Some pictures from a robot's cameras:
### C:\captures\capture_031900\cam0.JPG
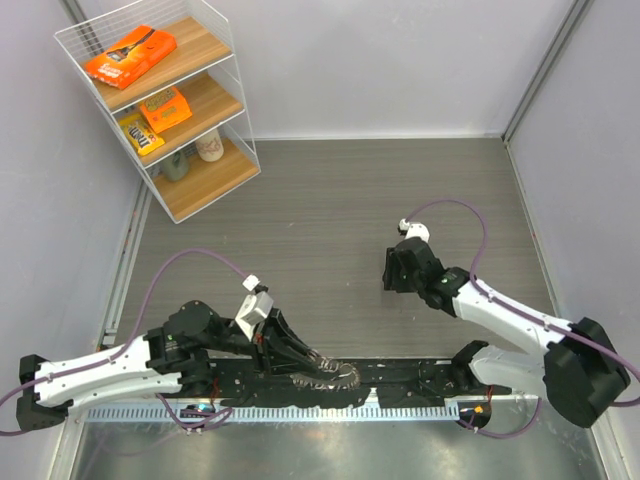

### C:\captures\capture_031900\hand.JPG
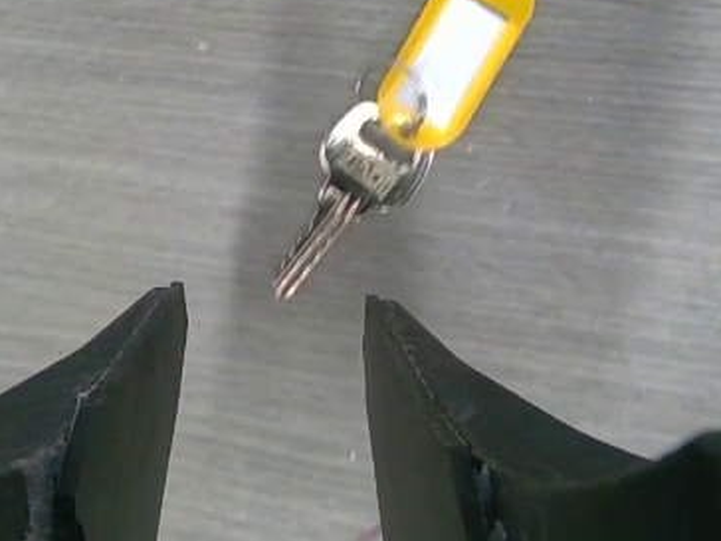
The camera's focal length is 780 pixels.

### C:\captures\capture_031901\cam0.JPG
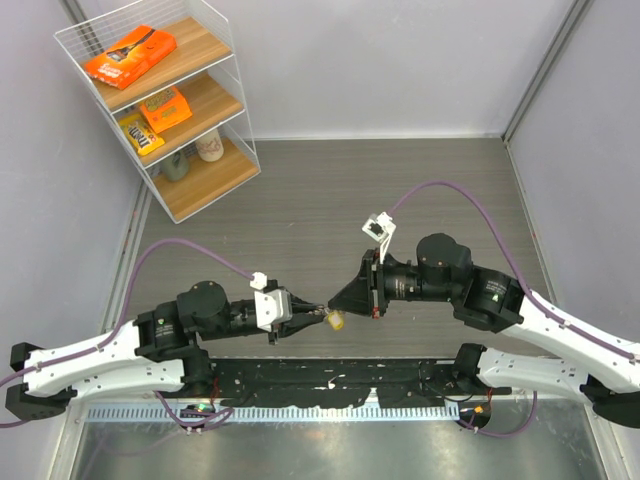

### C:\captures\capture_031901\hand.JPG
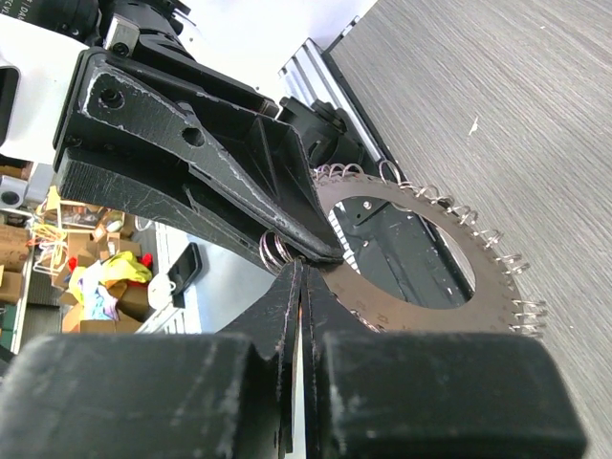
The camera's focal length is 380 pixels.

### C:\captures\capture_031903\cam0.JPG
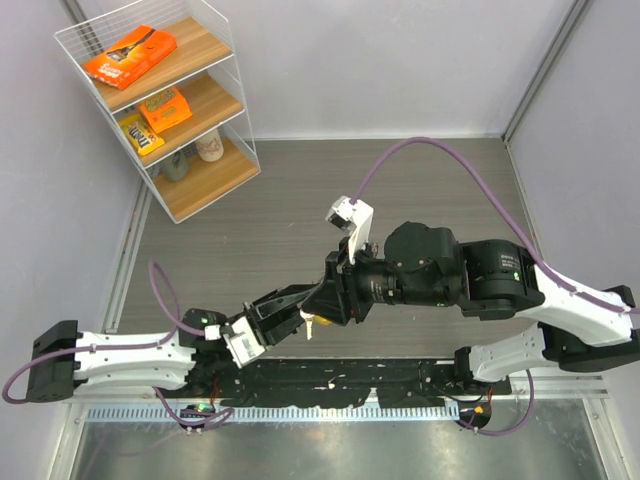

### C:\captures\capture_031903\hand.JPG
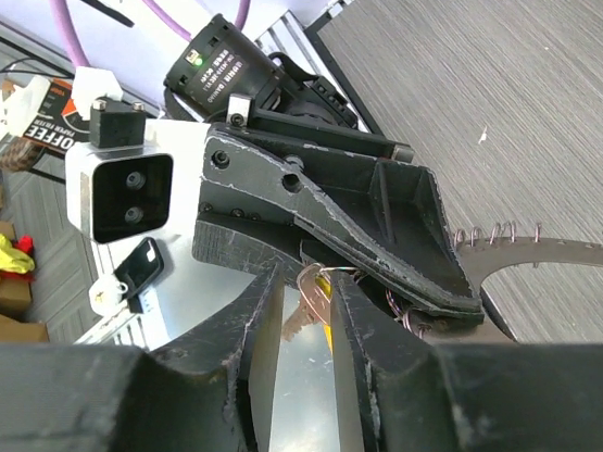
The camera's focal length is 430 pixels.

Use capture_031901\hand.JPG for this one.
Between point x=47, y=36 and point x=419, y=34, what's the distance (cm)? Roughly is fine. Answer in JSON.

{"value_cm": 51}

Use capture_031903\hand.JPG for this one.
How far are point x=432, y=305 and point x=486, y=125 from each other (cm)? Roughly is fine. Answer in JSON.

{"value_cm": 45}

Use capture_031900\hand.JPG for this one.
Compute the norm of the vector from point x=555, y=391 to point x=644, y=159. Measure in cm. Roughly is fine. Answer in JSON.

{"value_cm": 6}

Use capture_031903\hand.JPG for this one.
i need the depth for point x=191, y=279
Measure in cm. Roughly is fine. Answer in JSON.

{"value_cm": 72}

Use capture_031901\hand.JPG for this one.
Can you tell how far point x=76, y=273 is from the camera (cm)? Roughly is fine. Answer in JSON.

{"value_cm": 270}

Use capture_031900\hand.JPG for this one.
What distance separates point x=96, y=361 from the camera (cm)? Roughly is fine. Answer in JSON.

{"value_cm": 10}

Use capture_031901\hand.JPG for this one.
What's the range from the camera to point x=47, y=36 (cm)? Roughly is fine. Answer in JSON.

{"value_cm": 14}

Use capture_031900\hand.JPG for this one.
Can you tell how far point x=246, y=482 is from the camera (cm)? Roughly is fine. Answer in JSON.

{"value_cm": 21}

